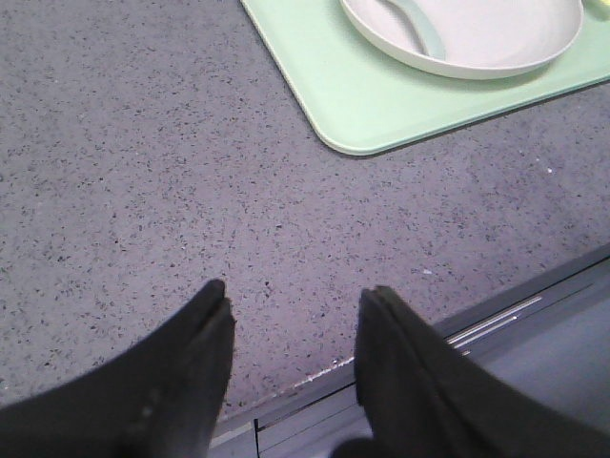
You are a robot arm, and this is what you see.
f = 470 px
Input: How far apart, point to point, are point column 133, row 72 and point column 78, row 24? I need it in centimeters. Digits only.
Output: 8.0
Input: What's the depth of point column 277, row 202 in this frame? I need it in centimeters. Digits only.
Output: 32.4
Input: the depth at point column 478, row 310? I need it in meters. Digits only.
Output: 0.300
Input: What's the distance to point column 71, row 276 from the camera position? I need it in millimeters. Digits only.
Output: 286
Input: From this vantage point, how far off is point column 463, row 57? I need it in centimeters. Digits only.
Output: 40.8
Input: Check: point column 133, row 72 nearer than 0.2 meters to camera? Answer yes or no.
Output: No.
